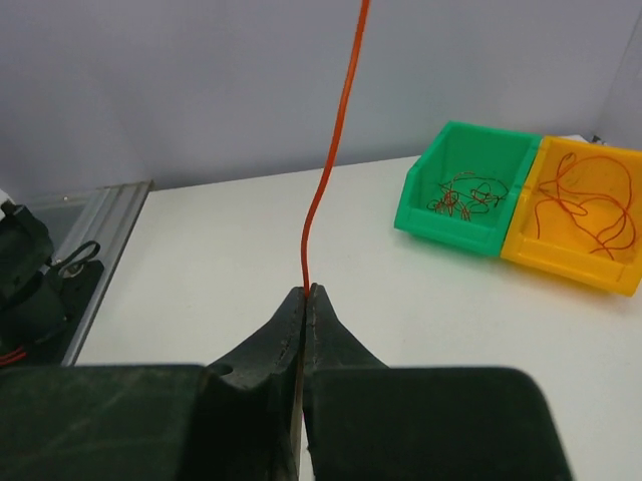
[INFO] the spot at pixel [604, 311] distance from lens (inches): 15.0
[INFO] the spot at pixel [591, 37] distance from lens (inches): 22.0
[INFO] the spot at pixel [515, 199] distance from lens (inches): 15.9
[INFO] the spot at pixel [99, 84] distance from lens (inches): 21.5
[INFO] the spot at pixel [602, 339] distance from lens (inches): 14.2
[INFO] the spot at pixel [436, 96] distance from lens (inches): 23.5
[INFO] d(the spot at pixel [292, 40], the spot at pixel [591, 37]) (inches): 16.7
